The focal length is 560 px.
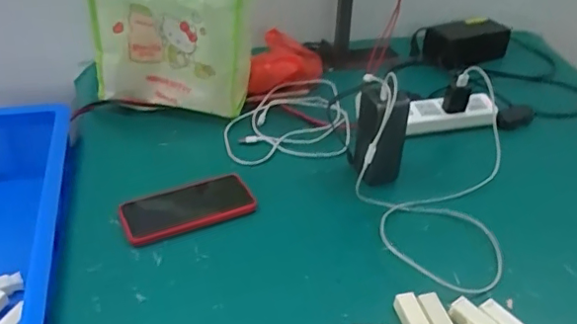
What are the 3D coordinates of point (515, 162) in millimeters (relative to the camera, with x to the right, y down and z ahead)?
(333, 1, 822)

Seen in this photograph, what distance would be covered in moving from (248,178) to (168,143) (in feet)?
0.553

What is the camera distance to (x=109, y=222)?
2.359ft

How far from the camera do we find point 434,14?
111.8 cm

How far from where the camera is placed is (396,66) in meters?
1.120

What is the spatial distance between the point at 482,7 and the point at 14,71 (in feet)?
3.031

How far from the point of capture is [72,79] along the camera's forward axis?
1101 millimetres

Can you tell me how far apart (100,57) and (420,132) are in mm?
529

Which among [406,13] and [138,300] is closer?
[138,300]

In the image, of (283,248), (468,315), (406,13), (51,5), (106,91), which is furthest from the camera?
(406,13)

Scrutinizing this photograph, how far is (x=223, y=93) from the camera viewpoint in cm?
88.5

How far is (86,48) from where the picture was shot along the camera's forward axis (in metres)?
1.006

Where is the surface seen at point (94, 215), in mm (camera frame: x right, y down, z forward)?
(-263, 73, 758)

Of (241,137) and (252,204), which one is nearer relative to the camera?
(252,204)

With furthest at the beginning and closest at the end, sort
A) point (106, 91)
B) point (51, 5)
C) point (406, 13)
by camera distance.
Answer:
point (406, 13) → point (106, 91) → point (51, 5)

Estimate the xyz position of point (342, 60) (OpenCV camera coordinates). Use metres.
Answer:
(0.107, -0.201, 1.112)

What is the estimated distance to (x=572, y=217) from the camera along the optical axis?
0.743 metres

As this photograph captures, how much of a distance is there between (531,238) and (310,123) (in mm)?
378

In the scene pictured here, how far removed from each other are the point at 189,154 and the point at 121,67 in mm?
207

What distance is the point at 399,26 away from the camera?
1121 millimetres

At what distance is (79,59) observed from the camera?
1.031m

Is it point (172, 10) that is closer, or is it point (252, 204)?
point (252, 204)

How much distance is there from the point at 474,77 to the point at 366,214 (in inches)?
15.82
